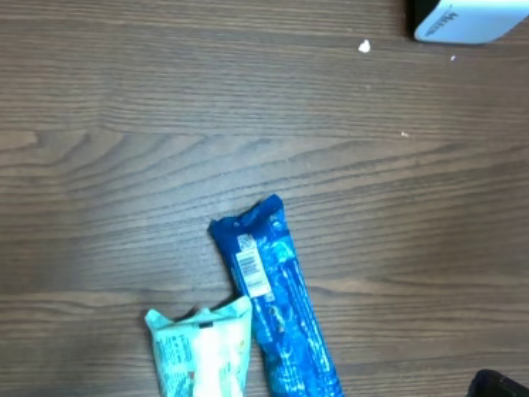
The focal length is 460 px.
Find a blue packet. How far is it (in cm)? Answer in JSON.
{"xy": [253, 238], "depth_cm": 35.1}
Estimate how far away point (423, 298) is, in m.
0.407
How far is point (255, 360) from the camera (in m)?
0.376
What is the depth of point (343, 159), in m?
0.398
